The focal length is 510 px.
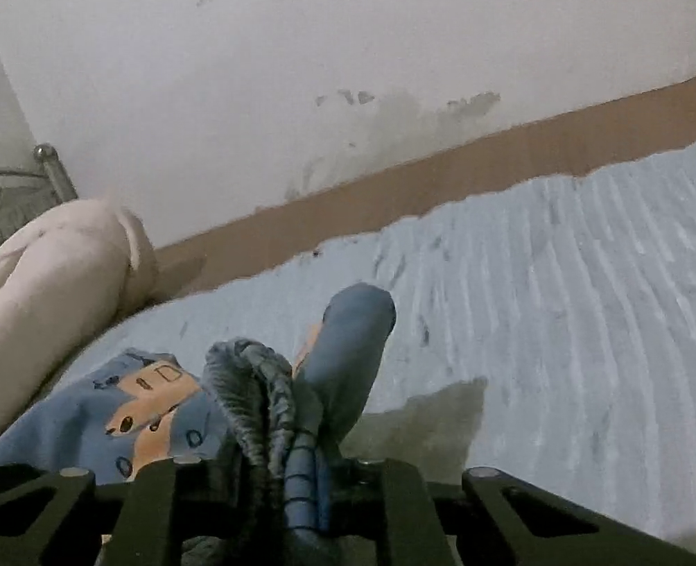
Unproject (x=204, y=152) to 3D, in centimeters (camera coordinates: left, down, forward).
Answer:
(45.1, -42.5, 159.7)

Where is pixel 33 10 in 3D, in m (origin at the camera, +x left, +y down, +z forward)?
(1.137, -1.060, 1.502)

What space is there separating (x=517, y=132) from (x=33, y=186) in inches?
65.69

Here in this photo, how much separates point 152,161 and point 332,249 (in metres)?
1.241

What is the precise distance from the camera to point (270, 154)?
1538 mm

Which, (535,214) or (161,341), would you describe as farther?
(161,341)

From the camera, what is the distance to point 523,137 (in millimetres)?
1109

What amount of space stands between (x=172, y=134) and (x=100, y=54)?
411 mm

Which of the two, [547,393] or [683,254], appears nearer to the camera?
[547,393]

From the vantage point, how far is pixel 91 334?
83.7 centimetres

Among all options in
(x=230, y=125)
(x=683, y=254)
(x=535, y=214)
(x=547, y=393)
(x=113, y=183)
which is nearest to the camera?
(x=547, y=393)

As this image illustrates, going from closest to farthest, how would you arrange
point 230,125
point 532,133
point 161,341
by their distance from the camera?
point 161,341 → point 532,133 → point 230,125

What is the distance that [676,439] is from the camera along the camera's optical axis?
0.192m

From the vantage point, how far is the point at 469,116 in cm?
131.3

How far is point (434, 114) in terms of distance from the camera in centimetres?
134.1

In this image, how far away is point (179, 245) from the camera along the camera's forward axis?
1.634 metres

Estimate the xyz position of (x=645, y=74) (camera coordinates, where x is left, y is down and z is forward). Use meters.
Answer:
(-0.780, -0.536, 1.103)

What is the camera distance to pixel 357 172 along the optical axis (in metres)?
1.483

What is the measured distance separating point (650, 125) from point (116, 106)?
159.6 cm

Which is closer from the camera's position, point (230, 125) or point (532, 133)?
point (532, 133)

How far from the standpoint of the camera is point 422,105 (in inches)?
52.79

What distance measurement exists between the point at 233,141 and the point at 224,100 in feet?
0.444

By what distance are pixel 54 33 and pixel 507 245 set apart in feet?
6.058
